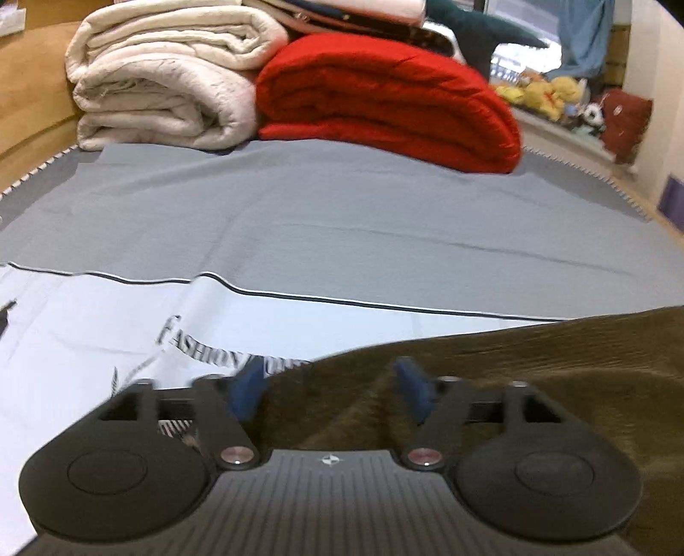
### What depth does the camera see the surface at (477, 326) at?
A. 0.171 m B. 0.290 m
B

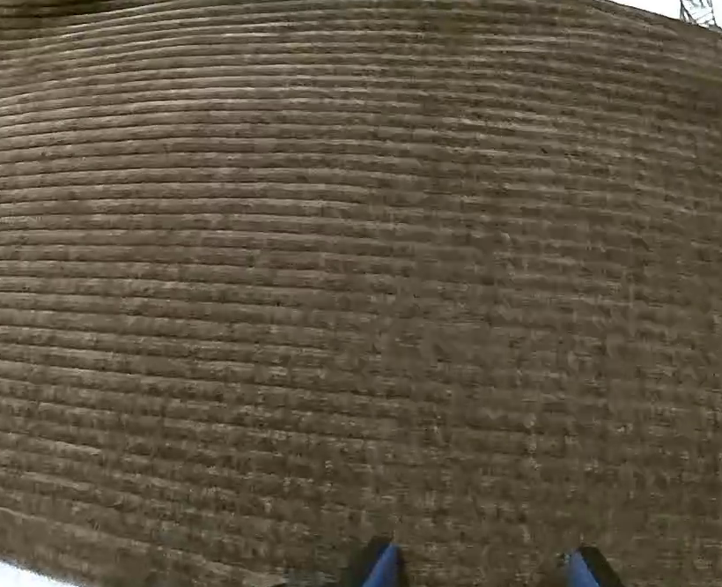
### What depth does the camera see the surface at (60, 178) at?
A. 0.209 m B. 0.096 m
A

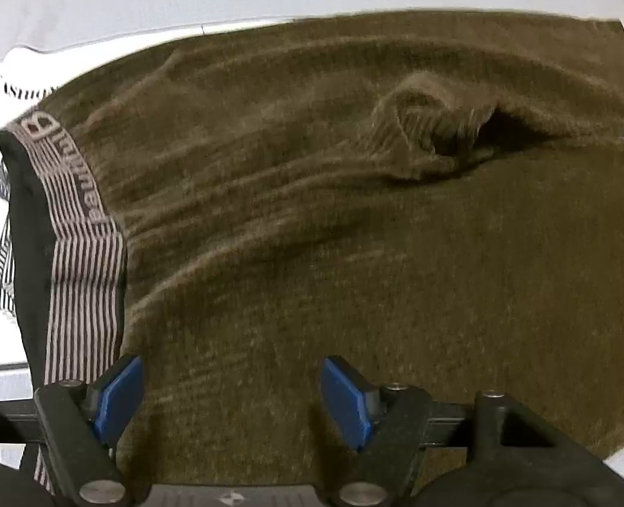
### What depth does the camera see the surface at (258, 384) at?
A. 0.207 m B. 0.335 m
A

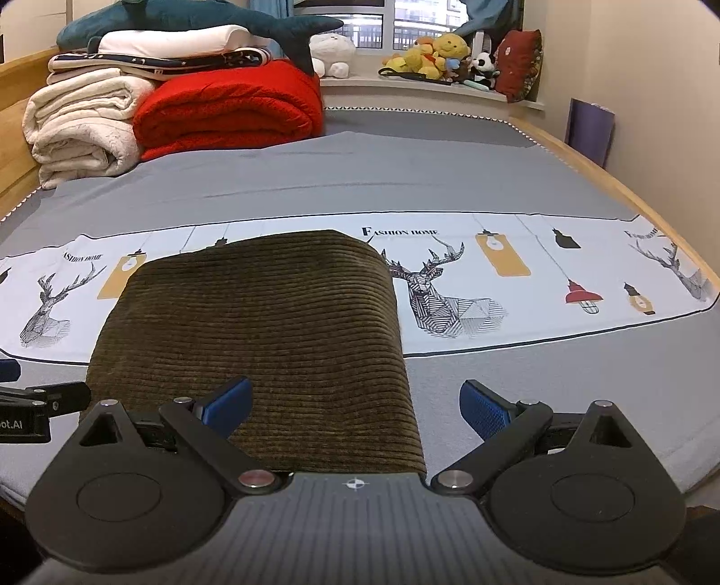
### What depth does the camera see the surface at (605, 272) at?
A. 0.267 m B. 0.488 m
B

